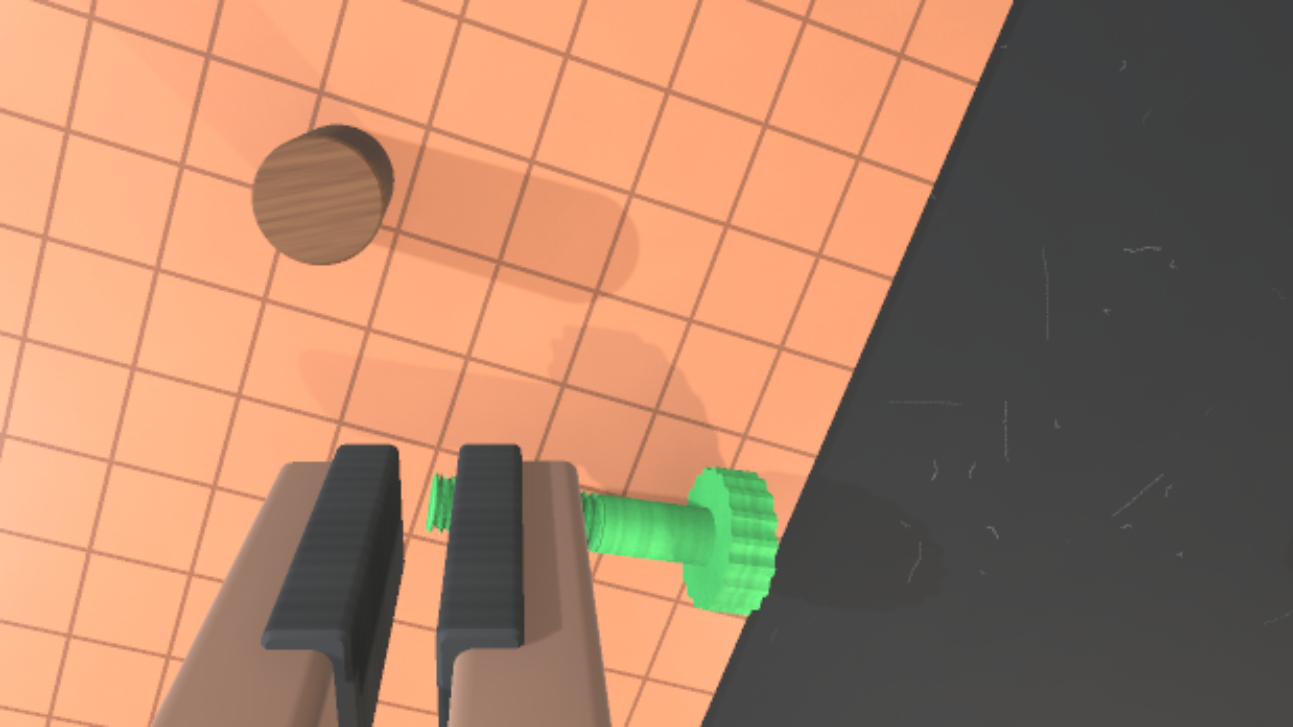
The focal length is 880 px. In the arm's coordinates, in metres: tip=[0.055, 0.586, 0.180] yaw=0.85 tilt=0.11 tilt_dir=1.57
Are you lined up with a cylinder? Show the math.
Cylinder: pixel (322, 195)
Going straight down, the gripper lands at: (436, 263)
Offset right in the picture ≈ -0.023 m
Offset up in the picture ≈ 0.024 m
Picture right, in the arm's axes = (cos(yaw), sin(yaw)) = (cos(0.85), sin(0.85)) = (0.660, 0.751)
Picture up, in the arm's axes = (-sin(yaw), cos(yaw)) = (-0.751, 0.660)
Move = offset right * picture right + offset up * picture up = -0.023 * (0.660, 0.751) + 0.024 * (-0.751, 0.660) = (-0.033, -0.001) m
Goal = tip + move = (0.055, 0.586) + (-0.033, -0.001) = (0.022, 0.585) m
Distance to move = sqrt((-0.033)^2 + (-0.001)^2) = 0.033 m
Lined up (within 0.02 m)? 0.033 >= 0.02, so no
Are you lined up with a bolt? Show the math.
Bolt: pixel (698, 537)
Going straight down, the gripper lands at: (436, 263)
Offset right in the picture ≈ 0.068 m
Offset up in the picture ≈ -0.071 m
Picture right, in the arm's axes = (cos(yaw), sin(yaw)) = (cos(0.85), sin(0.85)) = (0.660, 0.751)
Picture up, in the arm's axes = (-sin(yaw), cos(yaw)) = (-0.751, 0.660)
Move = offset right * picture right + offset up * picture up = 0.068 * (0.660, 0.751) + (-0.071) * (-0.751, 0.660) = (0.098, 0.004) m
Goal = tip + move = (0.055, 0.586) + (0.098, 0.004) = (0.153, 0.590) m
Distance to move = sqrt(0.098^2 + 0.004^2) = 0.098 m
Lined up (within 0.02 m)? 0.098 >= 0.02, so no
